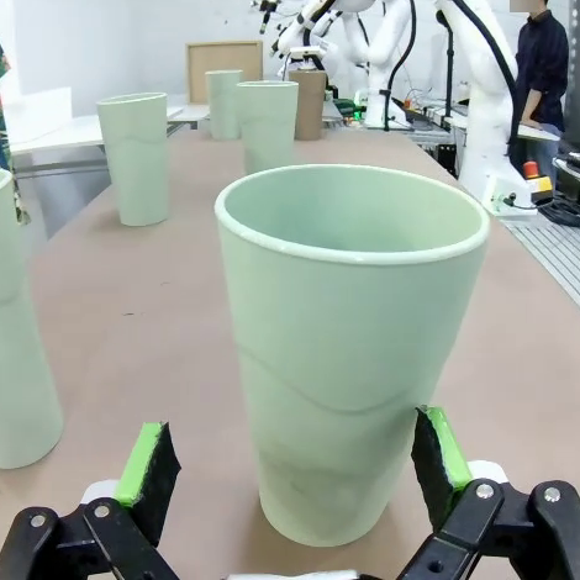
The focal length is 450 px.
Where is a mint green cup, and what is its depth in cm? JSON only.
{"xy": [353, 262], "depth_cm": 10.5}
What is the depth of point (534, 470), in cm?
22.0
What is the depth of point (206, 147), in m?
0.952
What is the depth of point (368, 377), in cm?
12.6
